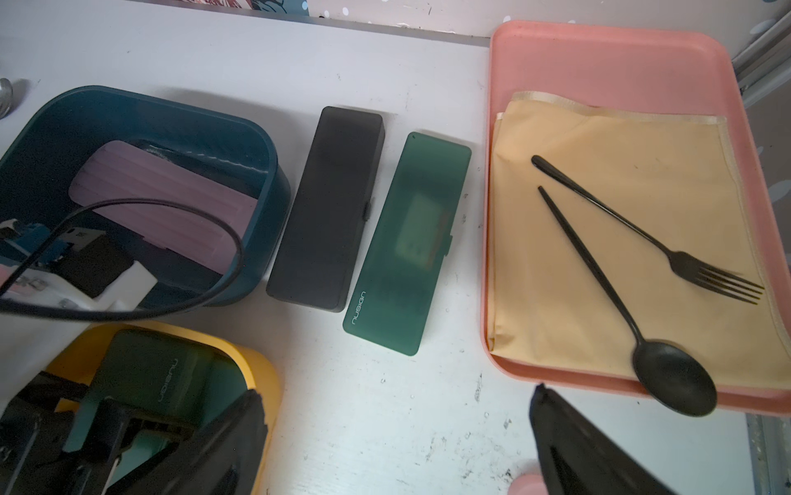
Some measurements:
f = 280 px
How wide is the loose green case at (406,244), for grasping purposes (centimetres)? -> 6.9 cm.
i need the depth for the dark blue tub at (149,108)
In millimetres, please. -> 274 mm.
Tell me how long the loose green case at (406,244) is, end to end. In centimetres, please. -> 19.6 cm.
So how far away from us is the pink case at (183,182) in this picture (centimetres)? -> 28.1 cm.
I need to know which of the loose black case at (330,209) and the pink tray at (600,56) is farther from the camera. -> The pink tray.
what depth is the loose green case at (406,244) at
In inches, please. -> 10.2 in.
